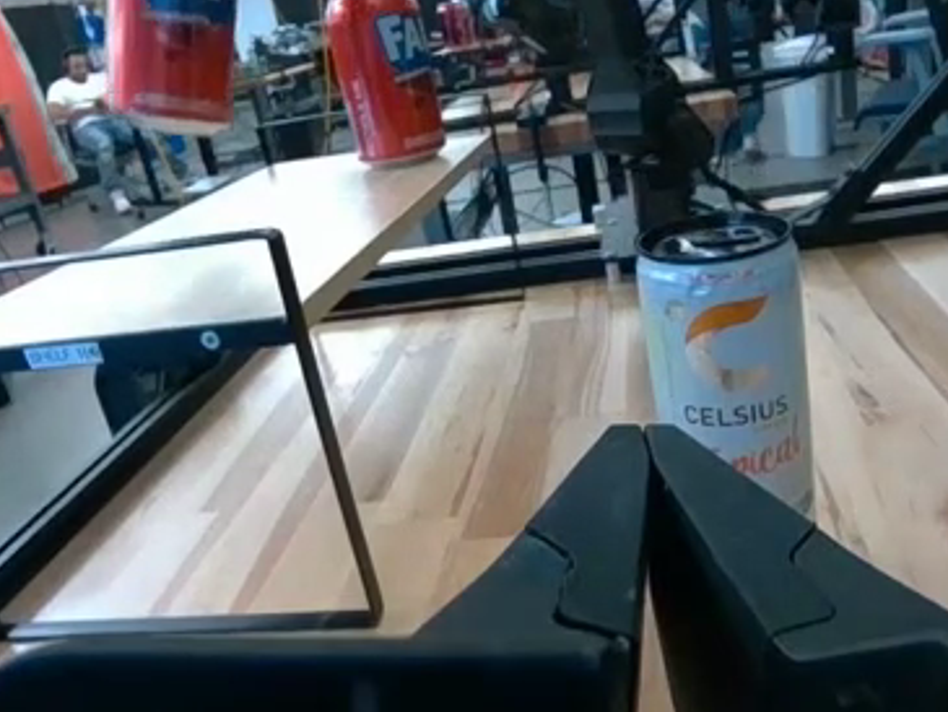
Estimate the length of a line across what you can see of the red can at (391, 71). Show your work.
Physical size ≈ 6.9 cm
Endpoints: (340, 85), (433, 60)
Size in the image = √((433 − 340)² + (85 − 60)²) = 96 px
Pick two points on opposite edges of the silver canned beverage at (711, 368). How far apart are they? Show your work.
Physical size ≈ 5.5 cm
Endpoints: (652, 374), (804, 359)
Size in the image = √((804 − 652)² + (374 − 359)²) = 153 px
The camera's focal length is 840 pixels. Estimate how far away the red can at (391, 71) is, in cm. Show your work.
Depth = focal length × physical size / size in the image = 840 × 6.9 / 96 = 60.4 cm
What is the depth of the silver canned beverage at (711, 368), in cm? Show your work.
Depth = focal length × physical size / size in the image = 840 × 5.5 / 153 = 30.2 cm
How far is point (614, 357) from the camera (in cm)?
59.9
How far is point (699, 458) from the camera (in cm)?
9.2
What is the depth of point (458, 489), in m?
0.467
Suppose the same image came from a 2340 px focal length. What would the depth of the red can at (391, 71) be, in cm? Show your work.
Depth = focal length × physical size / size in the image = 2340 × 6.9 / 96 = 168.2 cm
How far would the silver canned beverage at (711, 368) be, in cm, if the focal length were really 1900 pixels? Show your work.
Depth = focal length × physical size / size in the image = 1900 × 5.5 / 153 = 68.3 cm
